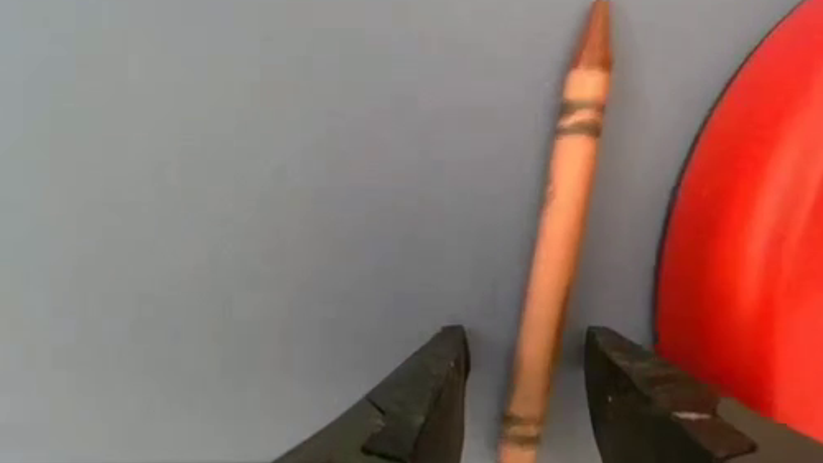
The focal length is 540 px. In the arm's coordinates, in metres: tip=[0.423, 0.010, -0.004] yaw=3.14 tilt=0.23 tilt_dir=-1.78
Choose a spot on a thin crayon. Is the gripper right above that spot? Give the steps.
Thin crayon: at (557, 241)
Going straight down, the gripper lands at: (522, 364)
Error right in the picture ≈ 0.005 m
Error up in the picture ≈ 0.025 m
Picture right, in the arm's axes = (cos(yaw), sin(yaw)) = (cos(3.14), sin(3.14)) = (-1.000, 0.002)
Picture up, in the arm's axes = (-sin(yaw), cos(yaw)) = (-0.002, -1.000)
Move = error right × picture right + error up × picture up = 0.005 × (-1.000, 0.002) + 0.025 × (-0.002, -1.000) = (-0.005, -0.025) m
Goal = tip + move = (0.423, 0.010) + (-0.005, -0.025) = (0.418, -0.015) m
Distance to move = √((-0.005)² + (-0.025)²) = 0.025 m
Lined up (within 0.02 m)? 0.025 ≥ 0.02, so no
